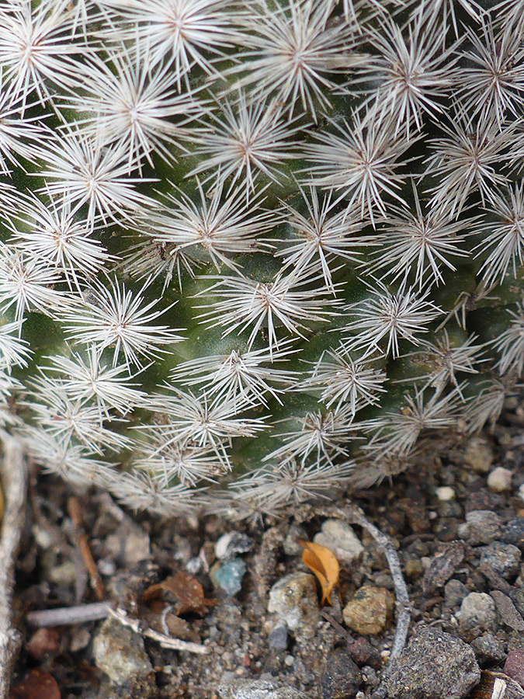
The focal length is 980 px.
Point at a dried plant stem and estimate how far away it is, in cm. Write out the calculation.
Position in the image: (391, 562)
Opposite edges: (338, 506), (405, 643)
Size in pixels = √((405 - 338)² + (643 - 506)²) = 153 px
Physical size ≈ 1.7 cm
Depth = focal length × physical size / size in pixels = 980 × 1.7 / 153 = 10.9 cm
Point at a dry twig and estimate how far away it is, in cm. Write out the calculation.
Position in the image: (69, 614)
Opposite edges: (26, 620), (110, 607)
Size in pixels = √((110 - 26)² + (620 - 607)²) = 85 px
Physical size ≈ 1.0 cm
Depth = focal length × physical size / size in pixels = 980 × 1.0 / 85 = 11.5 cm
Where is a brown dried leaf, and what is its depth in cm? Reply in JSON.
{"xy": [179, 593], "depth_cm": 11.5}
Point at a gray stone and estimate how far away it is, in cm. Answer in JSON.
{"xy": [296, 603], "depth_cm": 11.0}
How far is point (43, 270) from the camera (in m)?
0.10
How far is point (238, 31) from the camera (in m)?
0.09
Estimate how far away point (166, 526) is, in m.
0.12
